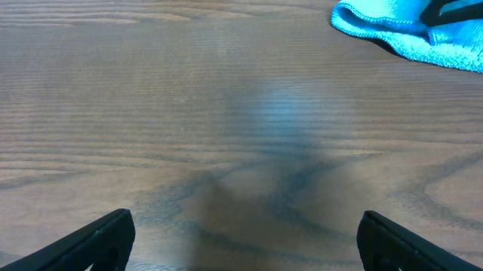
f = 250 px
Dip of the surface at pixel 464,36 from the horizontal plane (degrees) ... 58
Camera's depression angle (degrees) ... 64
